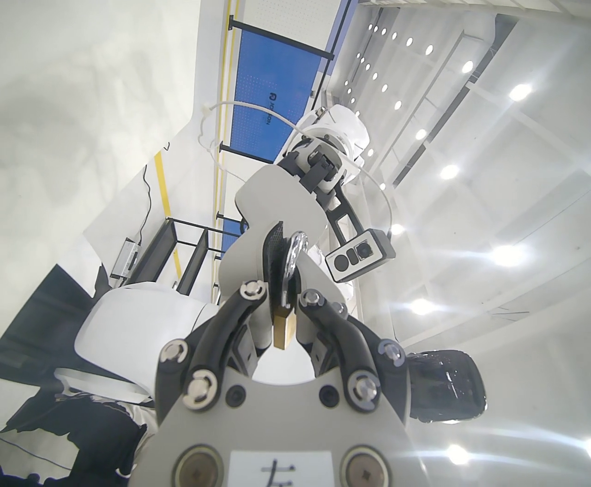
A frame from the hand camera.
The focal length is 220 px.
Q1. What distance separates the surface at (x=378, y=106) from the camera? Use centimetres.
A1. Approximately 918.9 cm.

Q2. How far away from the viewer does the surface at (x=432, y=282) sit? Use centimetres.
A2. Maybe 689.8 cm.

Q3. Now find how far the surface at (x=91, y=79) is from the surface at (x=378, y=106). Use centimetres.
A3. About 1137.2 cm apart.

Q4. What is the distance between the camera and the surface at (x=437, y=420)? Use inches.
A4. It's about 18.9 in away.

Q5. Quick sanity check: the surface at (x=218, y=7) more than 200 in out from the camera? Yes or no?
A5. No.

